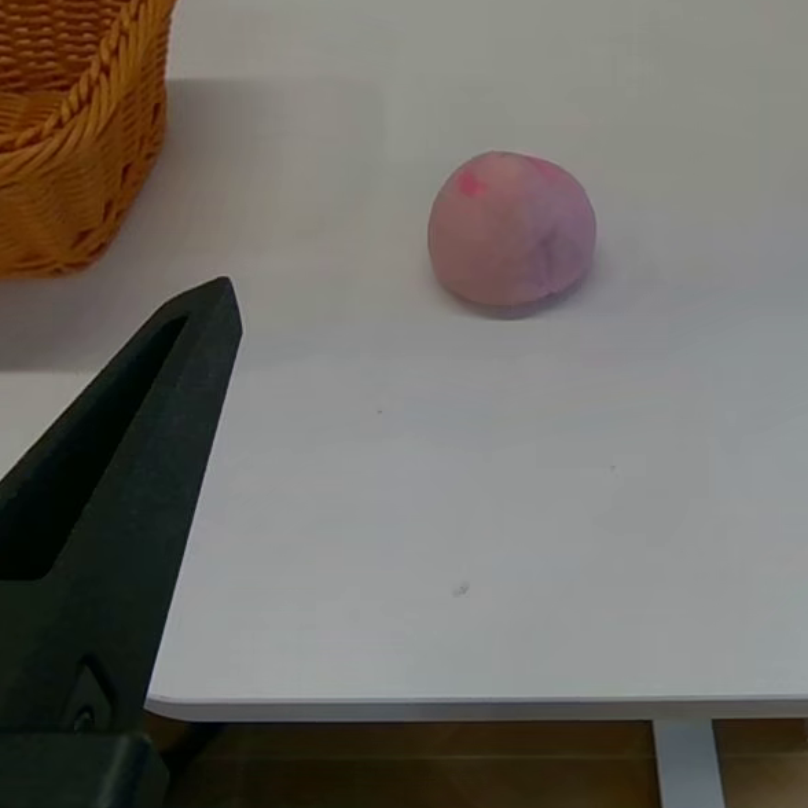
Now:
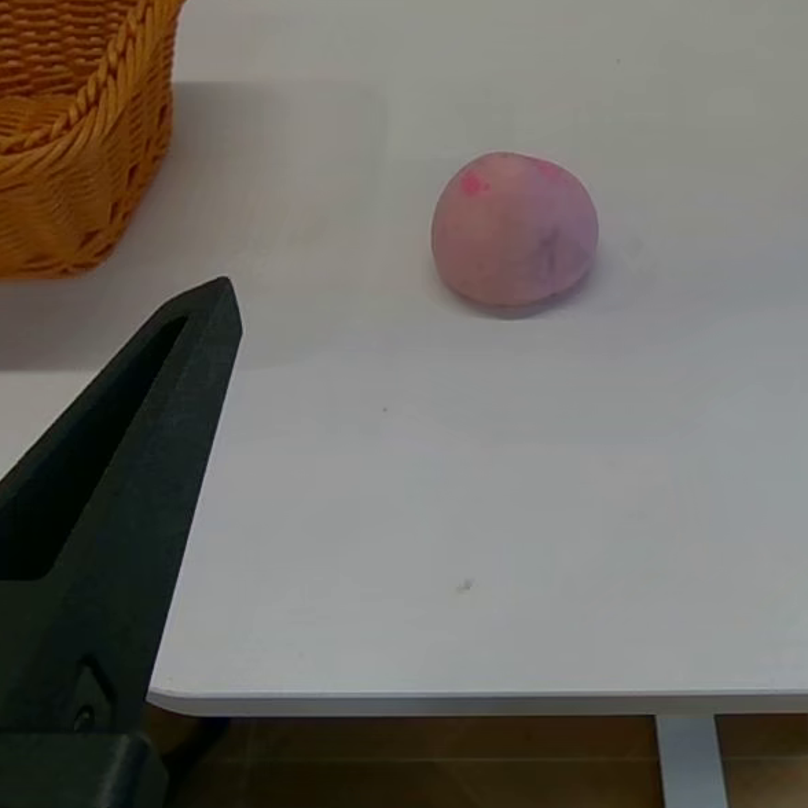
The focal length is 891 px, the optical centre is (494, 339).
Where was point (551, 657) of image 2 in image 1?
[548, 662]
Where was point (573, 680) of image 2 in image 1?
[570, 685]
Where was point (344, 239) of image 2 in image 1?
[339, 238]
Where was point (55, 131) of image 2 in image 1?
[47, 129]
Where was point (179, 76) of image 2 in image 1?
[173, 73]
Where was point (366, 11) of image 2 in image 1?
[362, 8]
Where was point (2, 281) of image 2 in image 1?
out of view
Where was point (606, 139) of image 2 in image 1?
[604, 137]
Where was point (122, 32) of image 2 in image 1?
[115, 28]
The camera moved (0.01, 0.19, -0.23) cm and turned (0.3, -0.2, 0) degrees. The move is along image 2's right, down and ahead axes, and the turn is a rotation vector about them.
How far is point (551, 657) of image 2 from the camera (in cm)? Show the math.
Match in image 1: (548, 662)
Lens distortion: small
Corrected for the turn = (548, 662) rotated by (-0.3, 0.2, 0) degrees = (551, 667)
Parallax in y = 667 − 657 = 10 px
Pixels from centre = 667 − 339 = 328 px
Depth = (focal length × move down − pixels from centre × move ahead) ÷ parallax = (891 × 0.19 − 328 × (-0.23)) ÷ 10 = (169.29 − (-75.44)) ÷ 10 = 244.73 ÷ 10 = 24.5 cm
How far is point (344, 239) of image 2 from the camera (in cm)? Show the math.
Match in image 1: (339, 238)
Lens distortion: small
Corrected for the turn = (339, 238) rotated by (-0.3, 0.2, 0) degrees = (342, 243)
Parallax in y = 243 − 239 = 4 px, too small to triangulate
Depth by eye ≈ 36.5 cm
